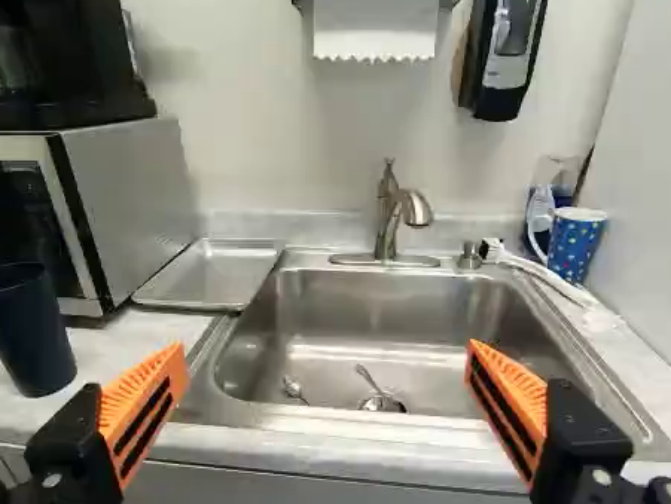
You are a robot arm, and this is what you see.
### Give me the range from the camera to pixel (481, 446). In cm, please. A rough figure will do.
39cm

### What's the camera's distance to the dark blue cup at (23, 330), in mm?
404mm

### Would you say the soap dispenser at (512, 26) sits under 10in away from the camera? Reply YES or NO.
NO

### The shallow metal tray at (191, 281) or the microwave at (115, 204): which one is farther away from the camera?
the shallow metal tray

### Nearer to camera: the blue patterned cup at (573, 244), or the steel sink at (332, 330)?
the blue patterned cup

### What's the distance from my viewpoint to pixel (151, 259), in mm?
702mm

